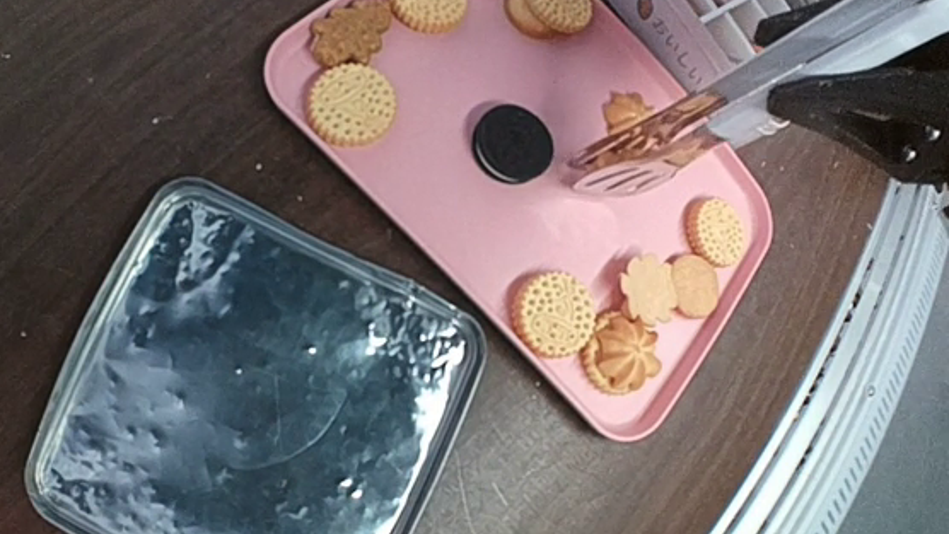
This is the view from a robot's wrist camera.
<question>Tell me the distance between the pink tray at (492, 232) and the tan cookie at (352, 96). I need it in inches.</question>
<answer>I get 4.1 inches.</answer>
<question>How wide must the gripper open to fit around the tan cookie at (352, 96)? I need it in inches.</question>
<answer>1.8 inches wide.</answer>
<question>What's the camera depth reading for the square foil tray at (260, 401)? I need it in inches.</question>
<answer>I'd say 10.6 inches.</answer>
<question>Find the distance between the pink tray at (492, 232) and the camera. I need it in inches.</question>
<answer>About 12.1 inches.</answer>
